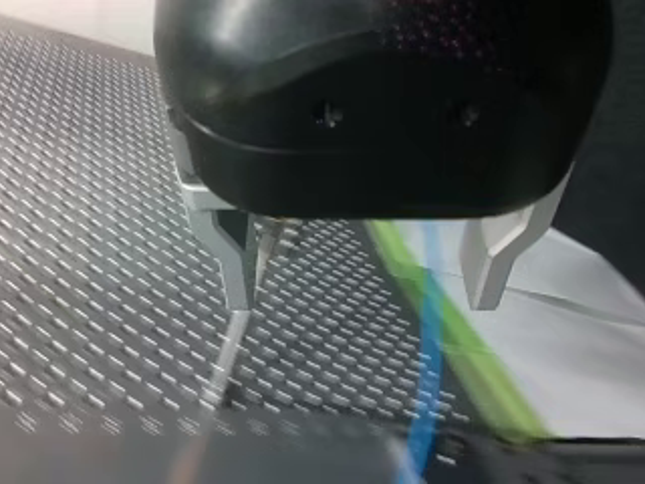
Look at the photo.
Is the green tape @ <472, 380> in front of the spot at <462, 317>, as seen from the camera? True or false? true
camera to the spot at <329, 339> distance pls roughly 44.6 centimetres
Straight-line distance, the green tape @ <472, 380> to the spot at <65, 59>? roughly 59.5 centimetres
If I'm looking through this camera, how far away is the spot at <103, 228>? roughly 46.6 centimetres
